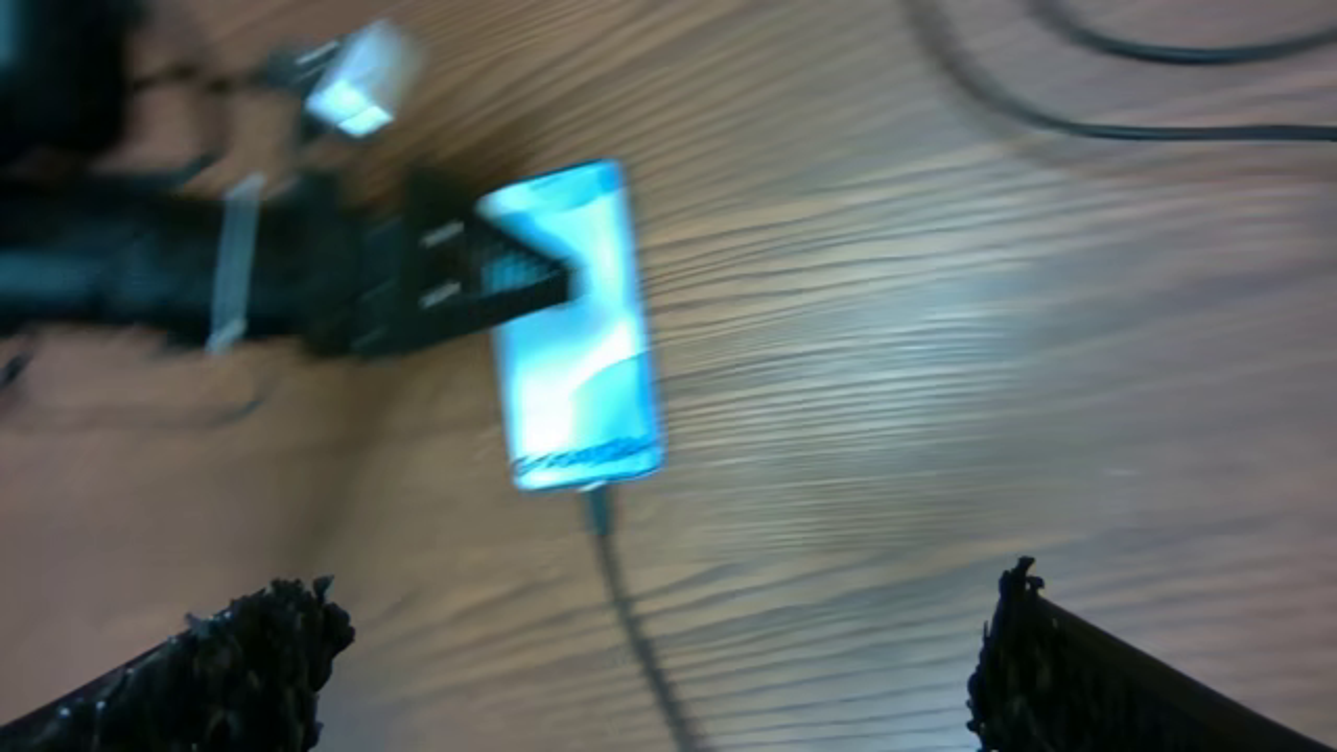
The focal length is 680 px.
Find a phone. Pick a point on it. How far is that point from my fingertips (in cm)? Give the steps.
Where the fingertips would meet: at (660, 622), depth ~ 9.5 cm
Phone: at (573, 347), depth ~ 33.9 cm
Forward = object depth - fingertip depth = 33.9 - 9.5 = 24.4 cm
Right of the fingertips ~ -4.4 cm
Down from the fingertips ~ -4.7 cm
Total distance = sqrt(forward**2 + right**2 + down**2) = sqrt(24.4**2 + (-4.4)**2 + (-4.7)**2) = 25.2 cm
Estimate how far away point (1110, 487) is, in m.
0.264
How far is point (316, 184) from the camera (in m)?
0.245
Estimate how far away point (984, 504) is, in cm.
27.9
